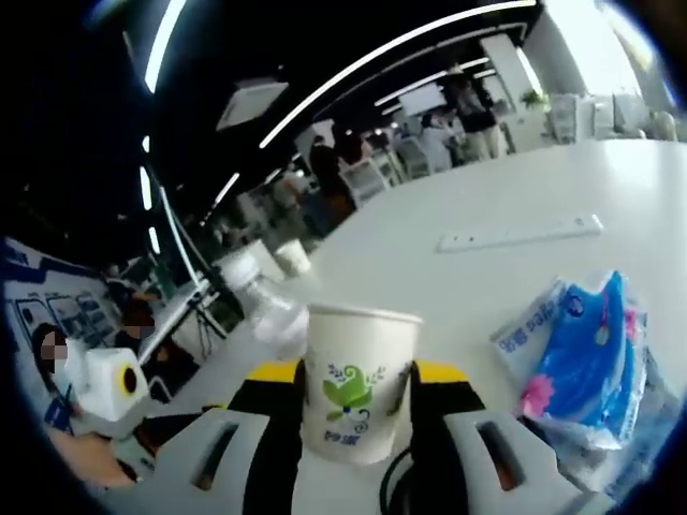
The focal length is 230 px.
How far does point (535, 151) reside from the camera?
545 mm

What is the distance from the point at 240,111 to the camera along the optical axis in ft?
7.865

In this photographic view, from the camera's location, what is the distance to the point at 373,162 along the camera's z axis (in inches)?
94.37

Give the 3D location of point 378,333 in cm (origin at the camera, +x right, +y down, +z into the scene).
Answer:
(1.0, 3.0, 9.3)

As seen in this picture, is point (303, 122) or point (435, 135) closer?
point (435, 135)

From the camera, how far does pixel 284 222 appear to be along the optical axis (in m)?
4.744

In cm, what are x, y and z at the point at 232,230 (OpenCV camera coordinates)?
(-254.3, -66.9, 419.9)

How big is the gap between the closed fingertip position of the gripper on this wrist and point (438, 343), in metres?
0.128

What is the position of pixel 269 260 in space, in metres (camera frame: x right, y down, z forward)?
(-0.776, -0.020, 1.976)

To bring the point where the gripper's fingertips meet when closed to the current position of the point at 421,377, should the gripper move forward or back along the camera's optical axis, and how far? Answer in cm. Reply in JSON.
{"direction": "back", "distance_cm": 4.1}

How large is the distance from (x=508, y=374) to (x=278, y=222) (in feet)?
16.312

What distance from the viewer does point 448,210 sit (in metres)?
0.494

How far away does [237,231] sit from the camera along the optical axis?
427.0cm

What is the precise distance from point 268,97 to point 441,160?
2.553m

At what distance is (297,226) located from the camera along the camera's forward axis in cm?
450.8

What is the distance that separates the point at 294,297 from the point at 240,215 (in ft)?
14.953

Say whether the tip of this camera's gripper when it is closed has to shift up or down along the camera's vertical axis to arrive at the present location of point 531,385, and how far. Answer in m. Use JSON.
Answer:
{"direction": "down", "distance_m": 0.031}

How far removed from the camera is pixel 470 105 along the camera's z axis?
5.493 feet

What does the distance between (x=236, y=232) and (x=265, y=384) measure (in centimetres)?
486.9

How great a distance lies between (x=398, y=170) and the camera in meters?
3.179

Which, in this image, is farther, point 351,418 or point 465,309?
point 465,309

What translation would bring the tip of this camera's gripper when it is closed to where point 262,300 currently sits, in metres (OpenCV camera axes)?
(-0.088, -0.023, 0.048)

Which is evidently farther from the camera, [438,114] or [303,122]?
[303,122]

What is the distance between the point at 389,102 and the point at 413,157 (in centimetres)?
174.5

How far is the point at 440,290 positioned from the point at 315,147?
338.8cm

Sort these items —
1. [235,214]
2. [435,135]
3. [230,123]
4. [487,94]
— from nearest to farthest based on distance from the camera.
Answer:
[487,94], [435,135], [230,123], [235,214]

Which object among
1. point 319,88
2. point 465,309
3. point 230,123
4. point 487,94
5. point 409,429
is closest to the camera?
point 409,429
